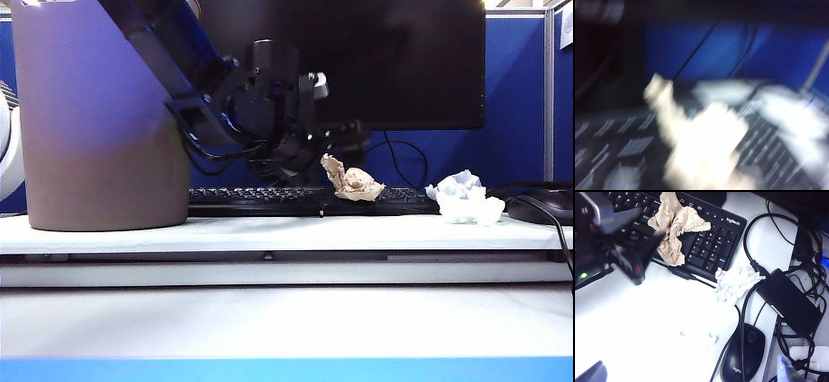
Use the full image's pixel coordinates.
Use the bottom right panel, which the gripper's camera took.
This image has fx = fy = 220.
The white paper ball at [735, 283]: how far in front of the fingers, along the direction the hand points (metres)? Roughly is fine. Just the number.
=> 0.28
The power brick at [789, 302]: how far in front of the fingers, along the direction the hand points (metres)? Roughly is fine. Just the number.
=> 0.28
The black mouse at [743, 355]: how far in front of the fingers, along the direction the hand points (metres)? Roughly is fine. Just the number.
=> 0.18
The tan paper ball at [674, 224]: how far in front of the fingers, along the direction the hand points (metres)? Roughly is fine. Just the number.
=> 0.33
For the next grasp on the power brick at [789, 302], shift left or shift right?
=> right
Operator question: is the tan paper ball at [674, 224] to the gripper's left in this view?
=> yep
